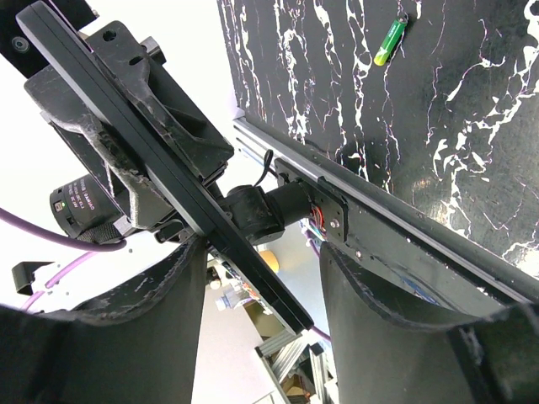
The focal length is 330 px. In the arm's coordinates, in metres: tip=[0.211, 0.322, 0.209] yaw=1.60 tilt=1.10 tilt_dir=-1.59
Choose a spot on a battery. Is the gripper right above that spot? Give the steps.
Battery: pixel (399, 24)
Spot straight below the gripper: right of the picture
Gap right in the picture ≈ -0.129 m
Gap up in the picture ≈ 0.028 m
Picture right, in the arm's axes = (cos(yaw), sin(yaw)) = (cos(1.60), sin(1.60)) = (-0.029, 1.000)
Picture up, in the arm's axes = (-sin(yaw), cos(yaw)) = (-1.000, -0.029)
Move = gap right × picture right + gap up × picture up = -0.129 × (-0.029, 1.000) + 0.028 × (-1.000, -0.029) = (-0.024, -0.130) m
Target = tip + move = (0.211, 0.322) + (-0.024, -0.130) = (0.187, 0.192) m
Length of the move = √((-0.024)² + (-0.130)²) = 0.132 m
Lined up (within 0.02 m)? 0.132 ≥ 0.02, so no
